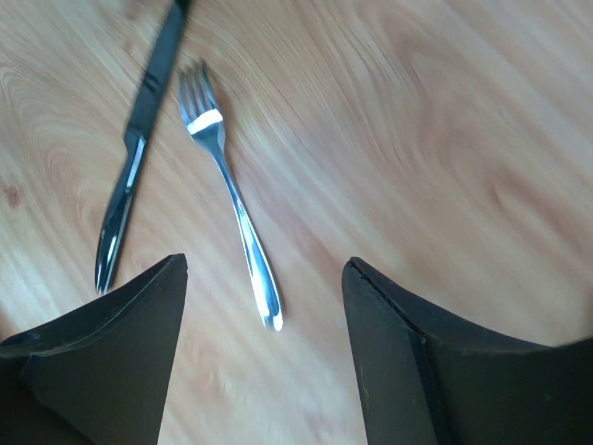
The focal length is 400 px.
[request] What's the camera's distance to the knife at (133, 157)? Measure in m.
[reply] Close to 0.249 m.
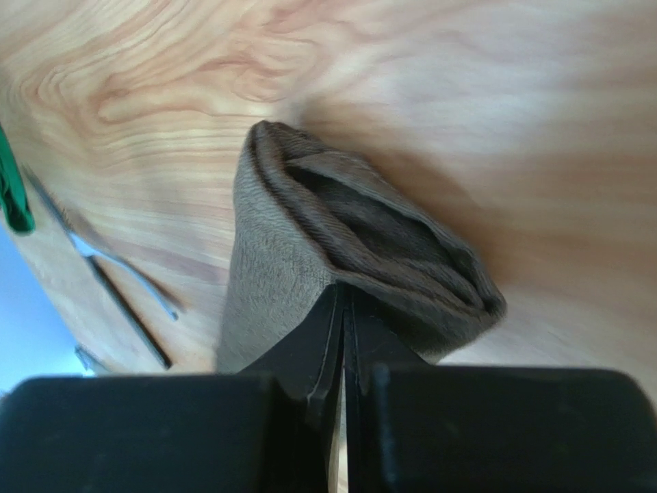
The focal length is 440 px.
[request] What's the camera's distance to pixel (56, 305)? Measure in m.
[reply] Close to 0.725 m.
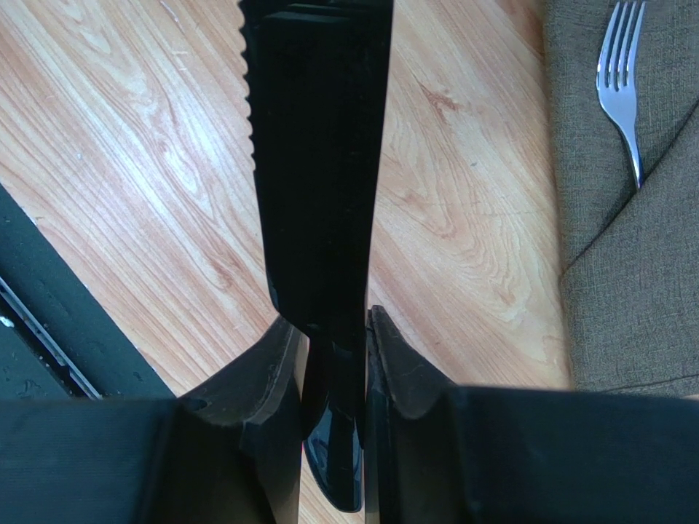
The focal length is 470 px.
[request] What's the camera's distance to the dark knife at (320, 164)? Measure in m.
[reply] Close to 0.085 m.
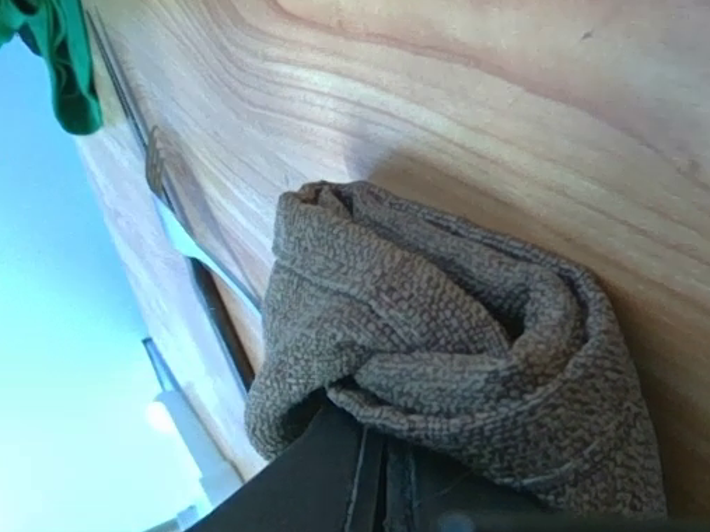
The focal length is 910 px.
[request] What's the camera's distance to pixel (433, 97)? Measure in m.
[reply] Close to 0.123 m.
